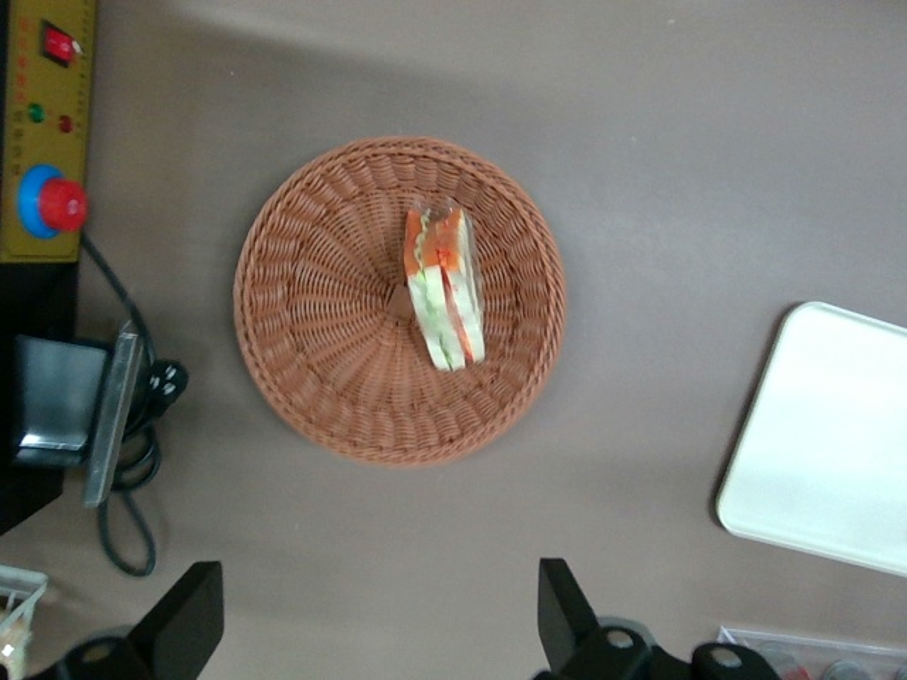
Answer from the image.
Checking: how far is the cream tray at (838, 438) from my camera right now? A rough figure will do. Roughly 60 cm.
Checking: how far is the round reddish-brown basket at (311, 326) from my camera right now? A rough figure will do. Roughly 51 cm.
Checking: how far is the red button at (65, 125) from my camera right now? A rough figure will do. Roughly 44 cm.
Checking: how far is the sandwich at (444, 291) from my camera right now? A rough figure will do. Roughly 42 cm.
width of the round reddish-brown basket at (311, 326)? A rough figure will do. Roughly 29 cm.
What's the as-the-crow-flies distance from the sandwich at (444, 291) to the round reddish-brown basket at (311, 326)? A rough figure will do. Roughly 16 cm.
